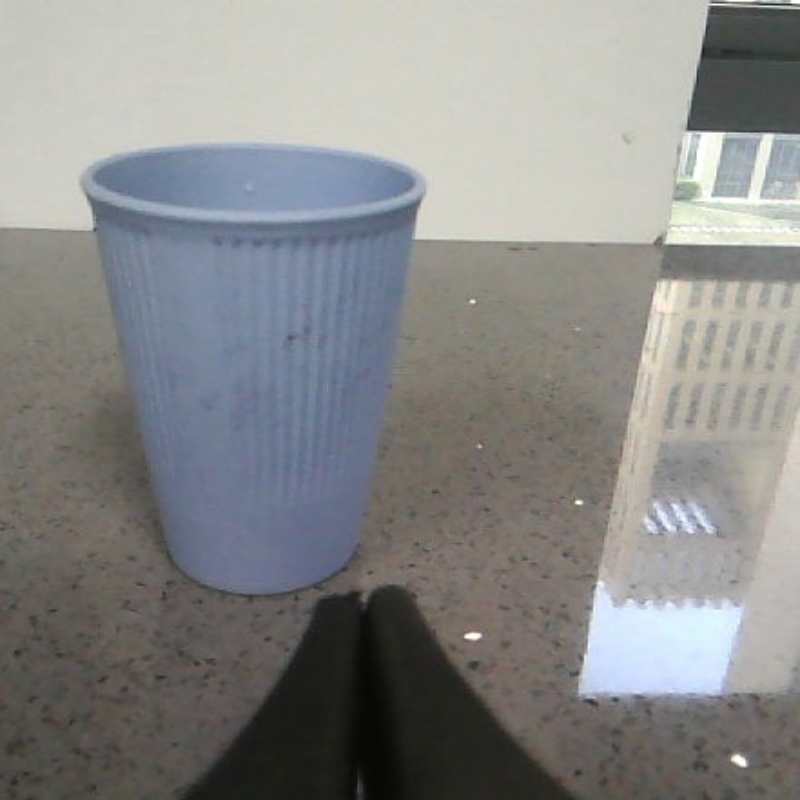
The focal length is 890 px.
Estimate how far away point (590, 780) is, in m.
0.191
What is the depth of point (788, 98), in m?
0.840
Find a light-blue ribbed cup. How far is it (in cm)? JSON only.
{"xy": [256, 258], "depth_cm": 18.6}
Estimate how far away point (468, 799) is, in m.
0.070
